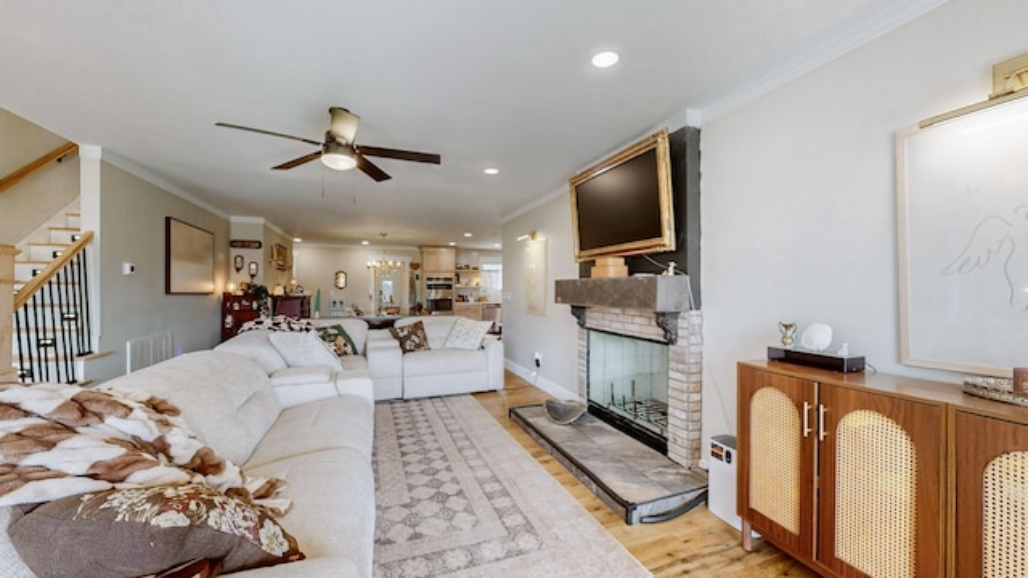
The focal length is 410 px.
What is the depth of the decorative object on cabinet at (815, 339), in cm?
184.7
